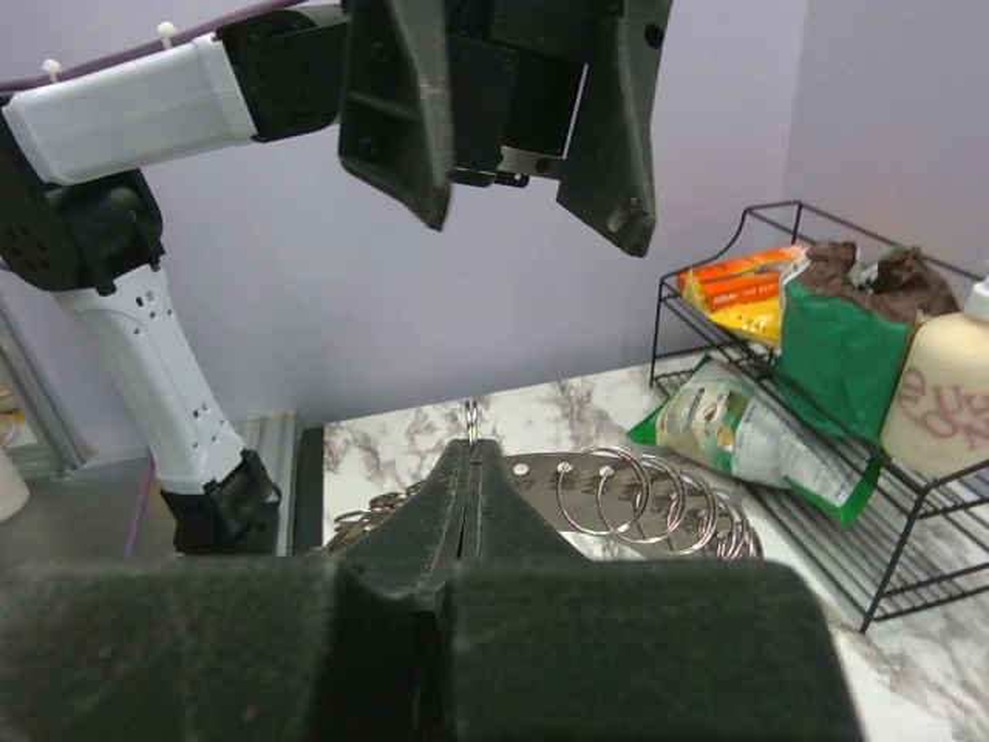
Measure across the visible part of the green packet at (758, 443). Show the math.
Real span ~ 9.3 cm
Edge pixels: (744, 480), (775, 401)
Span in pixels = sqrt((775 - 744)**2 + (480 - 401)**2) = 85 px
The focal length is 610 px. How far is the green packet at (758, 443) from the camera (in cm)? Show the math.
Depth = focal length * real span / span in pixels = 610 * 9.3 / 85 = 66.7 cm
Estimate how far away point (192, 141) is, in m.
0.34
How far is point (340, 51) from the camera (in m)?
0.29
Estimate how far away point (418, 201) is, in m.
0.17
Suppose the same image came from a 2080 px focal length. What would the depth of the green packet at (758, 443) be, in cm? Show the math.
Depth = focal length * real span / span in pixels = 2080 * 9.3 / 85 = 227.6 cm
